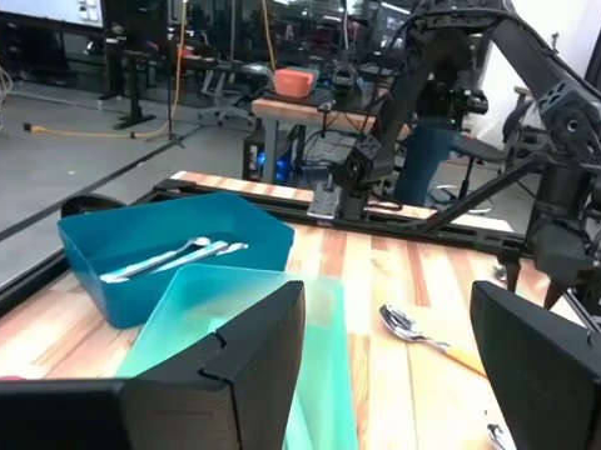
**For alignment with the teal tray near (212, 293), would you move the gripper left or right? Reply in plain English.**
Left!

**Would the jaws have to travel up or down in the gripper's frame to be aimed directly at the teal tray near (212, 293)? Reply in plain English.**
It's down in the gripper's frame.

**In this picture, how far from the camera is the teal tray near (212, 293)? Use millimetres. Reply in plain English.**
Roughly 466 mm from the viewpoint.

